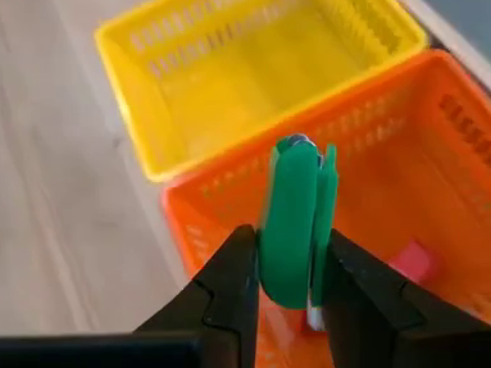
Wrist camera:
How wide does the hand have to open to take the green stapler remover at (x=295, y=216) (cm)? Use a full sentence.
The green stapler remover at (x=295, y=216) is approximately 1.5 centimeters in width.
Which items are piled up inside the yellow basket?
None; the visible part looks empty.
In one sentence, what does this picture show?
A black gripper holds a small green plastic item above an orange basket containing a pinkish-red object, with a yellow basket beside it on a light surface.
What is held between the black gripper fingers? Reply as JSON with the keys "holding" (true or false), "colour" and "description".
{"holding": true, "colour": "green", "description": "a small two-sided plastic item that looks like a staple remover"}
